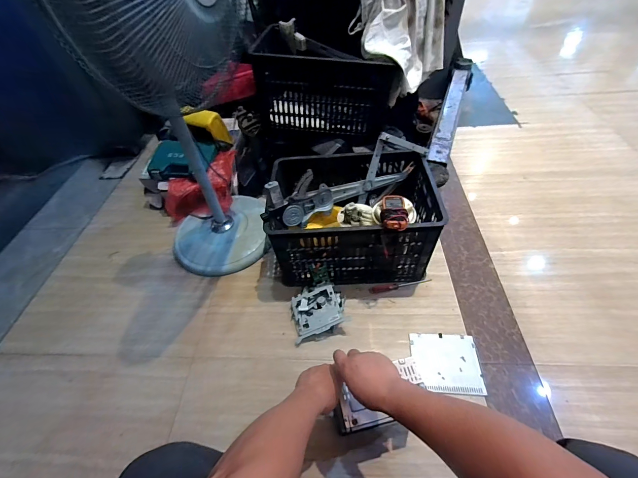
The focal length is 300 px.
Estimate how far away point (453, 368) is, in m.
0.804
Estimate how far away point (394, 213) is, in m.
0.776
